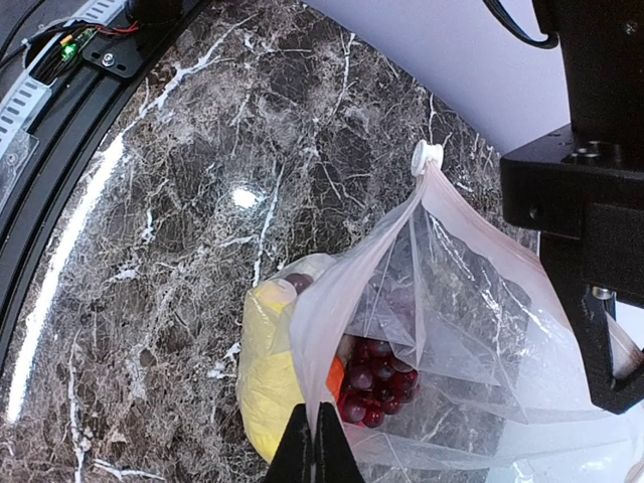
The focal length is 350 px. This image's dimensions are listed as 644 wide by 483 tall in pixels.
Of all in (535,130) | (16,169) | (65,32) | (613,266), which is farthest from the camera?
(535,130)

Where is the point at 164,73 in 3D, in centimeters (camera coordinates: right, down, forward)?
(-15.9, -18.1, 31.7)

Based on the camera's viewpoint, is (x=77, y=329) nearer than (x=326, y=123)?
Yes

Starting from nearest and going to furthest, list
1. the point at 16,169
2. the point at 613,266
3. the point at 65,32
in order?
1. the point at 613,266
2. the point at 16,169
3. the point at 65,32

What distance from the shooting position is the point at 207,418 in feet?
0.952

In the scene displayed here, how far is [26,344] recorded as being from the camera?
0.735ft

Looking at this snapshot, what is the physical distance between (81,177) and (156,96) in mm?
114

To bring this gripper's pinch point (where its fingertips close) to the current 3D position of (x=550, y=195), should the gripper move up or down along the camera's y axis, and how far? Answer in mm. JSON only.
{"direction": "up", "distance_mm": 60}

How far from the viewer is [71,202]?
0.859 ft

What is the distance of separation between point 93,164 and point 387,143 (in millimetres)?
354

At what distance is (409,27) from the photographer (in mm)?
448

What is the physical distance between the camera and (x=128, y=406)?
0.259 metres

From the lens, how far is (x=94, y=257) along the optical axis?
0.267 metres

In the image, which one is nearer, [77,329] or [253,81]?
[77,329]

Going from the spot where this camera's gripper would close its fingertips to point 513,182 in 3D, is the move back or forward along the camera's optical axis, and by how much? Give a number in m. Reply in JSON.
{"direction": "back", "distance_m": 0.037}

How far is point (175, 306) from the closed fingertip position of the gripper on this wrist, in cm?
23.8

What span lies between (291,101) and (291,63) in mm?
57

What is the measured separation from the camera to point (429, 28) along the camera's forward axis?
438 mm

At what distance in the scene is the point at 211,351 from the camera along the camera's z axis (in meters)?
0.303

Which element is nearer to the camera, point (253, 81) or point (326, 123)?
point (253, 81)

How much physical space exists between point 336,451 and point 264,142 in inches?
13.19

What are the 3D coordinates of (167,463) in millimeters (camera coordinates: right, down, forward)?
(-139, 212, 263)

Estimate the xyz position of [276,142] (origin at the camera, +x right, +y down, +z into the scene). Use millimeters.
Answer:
(-40, -109, 366)

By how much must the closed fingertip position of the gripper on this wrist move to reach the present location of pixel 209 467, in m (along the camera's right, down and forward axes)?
(-0.102, 0.171, 0.187)

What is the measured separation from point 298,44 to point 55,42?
0.988 ft

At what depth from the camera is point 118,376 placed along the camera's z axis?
26.0cm

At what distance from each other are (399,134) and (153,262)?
0.354 meters
